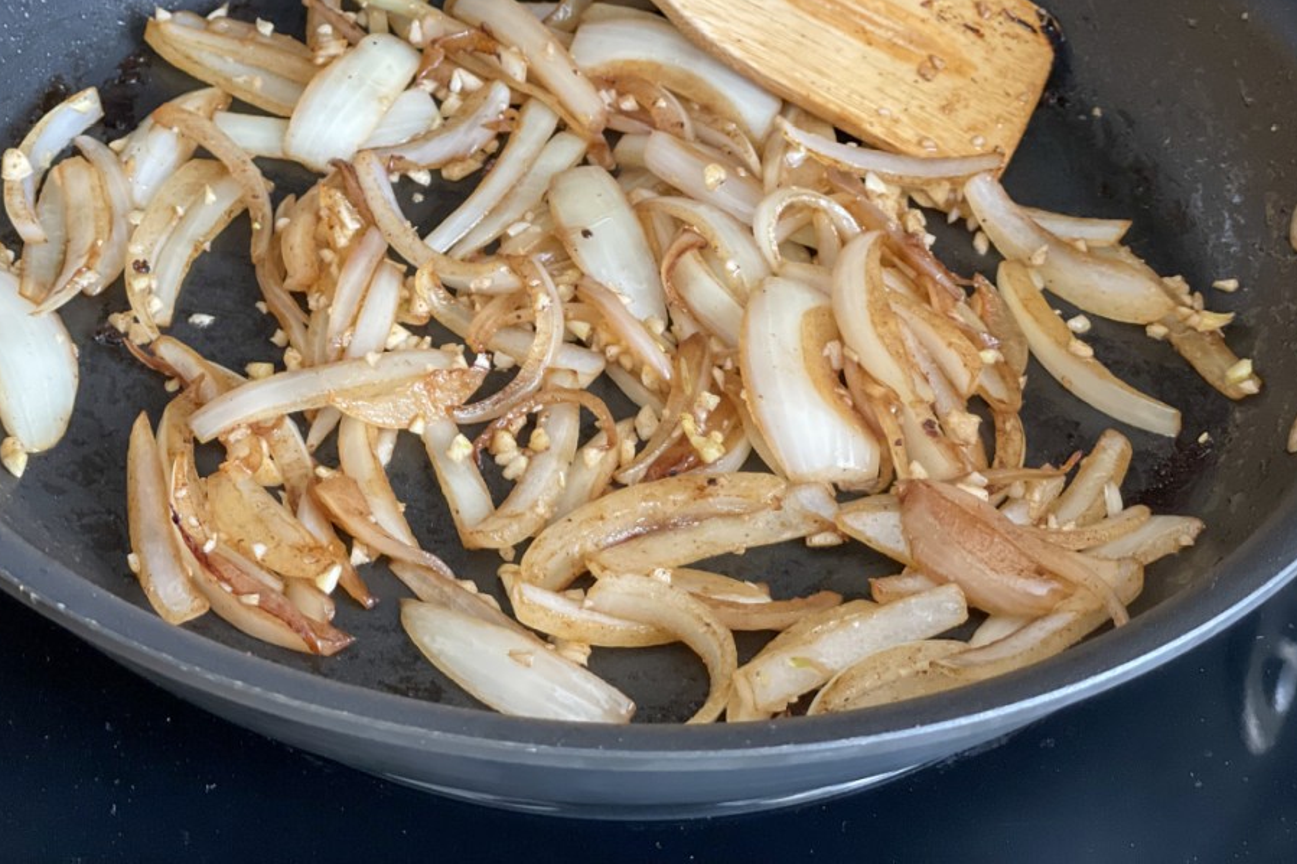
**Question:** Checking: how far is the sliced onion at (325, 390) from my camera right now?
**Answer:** I'd estimate 18.4 inches.

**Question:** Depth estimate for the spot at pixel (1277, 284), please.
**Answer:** It's 19.4 inches away.

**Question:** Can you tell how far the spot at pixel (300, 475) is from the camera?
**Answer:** About 18.3 inches from the camera.

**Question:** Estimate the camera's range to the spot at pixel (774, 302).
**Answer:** Looks like 18.8 inches.

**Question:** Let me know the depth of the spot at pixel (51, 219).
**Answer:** Somewhere near 19.6 inches.

